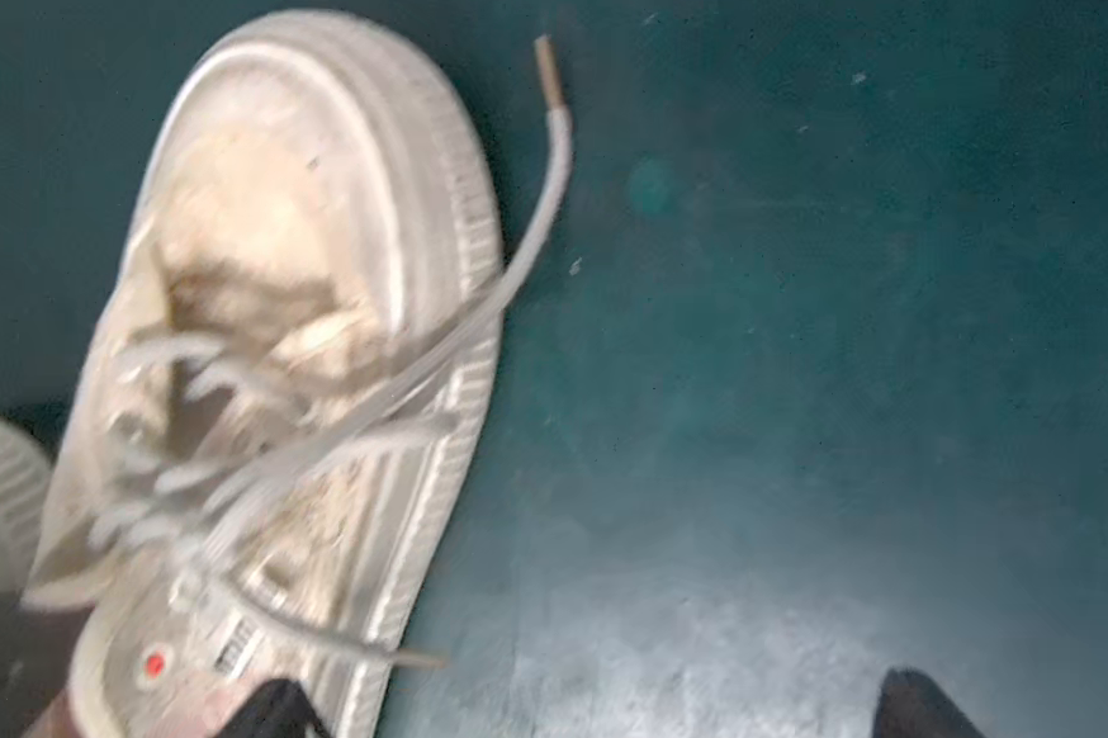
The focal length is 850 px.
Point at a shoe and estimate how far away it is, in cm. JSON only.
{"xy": [285, 381], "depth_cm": 21.2}
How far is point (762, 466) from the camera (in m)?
0.225
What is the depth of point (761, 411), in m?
0.225
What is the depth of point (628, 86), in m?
0.238
